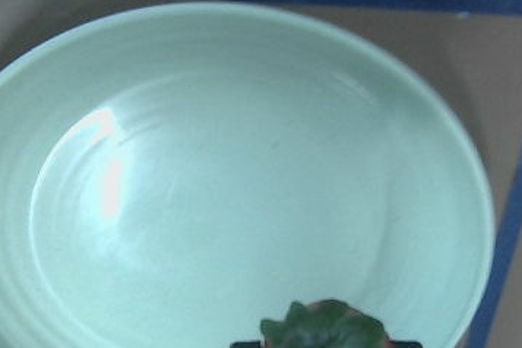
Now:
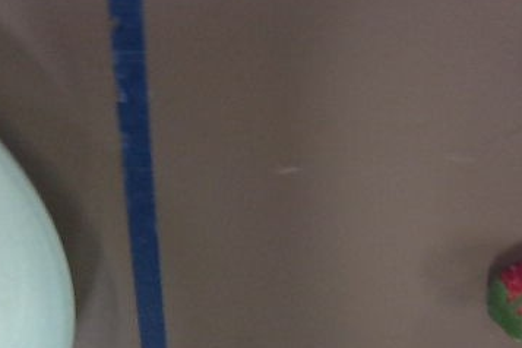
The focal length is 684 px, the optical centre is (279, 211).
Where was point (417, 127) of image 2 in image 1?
out of view
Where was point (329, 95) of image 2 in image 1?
out of view
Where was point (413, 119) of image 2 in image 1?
out of view
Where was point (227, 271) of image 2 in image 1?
out of view
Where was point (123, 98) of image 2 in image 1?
out of view
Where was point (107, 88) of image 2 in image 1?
out of view
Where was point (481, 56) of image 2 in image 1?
out of view
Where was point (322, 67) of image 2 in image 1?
out of view
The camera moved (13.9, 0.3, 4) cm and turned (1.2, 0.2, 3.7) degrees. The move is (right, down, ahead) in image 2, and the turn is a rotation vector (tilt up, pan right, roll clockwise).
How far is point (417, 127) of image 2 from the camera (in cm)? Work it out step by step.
In image 1: out of view, so can't triangulate
Depth ≈ 23.0 cm
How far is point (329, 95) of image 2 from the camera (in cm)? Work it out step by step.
In image 1: out of view, so can't triangulate
Depth ≈ 22.1 cm
